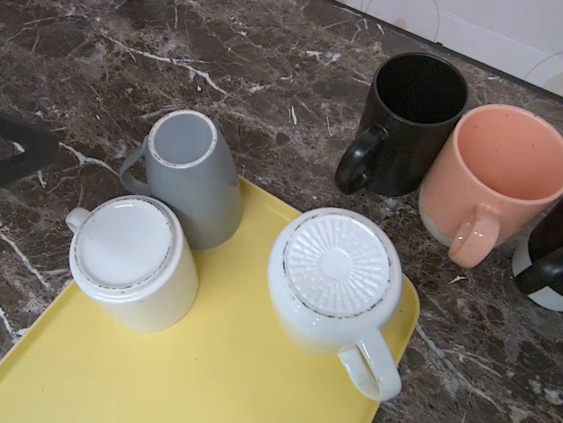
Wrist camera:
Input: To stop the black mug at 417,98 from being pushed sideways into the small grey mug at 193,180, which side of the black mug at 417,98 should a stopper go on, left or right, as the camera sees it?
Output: left
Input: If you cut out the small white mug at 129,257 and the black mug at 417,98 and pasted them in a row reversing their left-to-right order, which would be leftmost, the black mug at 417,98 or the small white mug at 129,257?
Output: the black mug
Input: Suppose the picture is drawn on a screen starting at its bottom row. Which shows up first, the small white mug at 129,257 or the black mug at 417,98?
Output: the small white mug
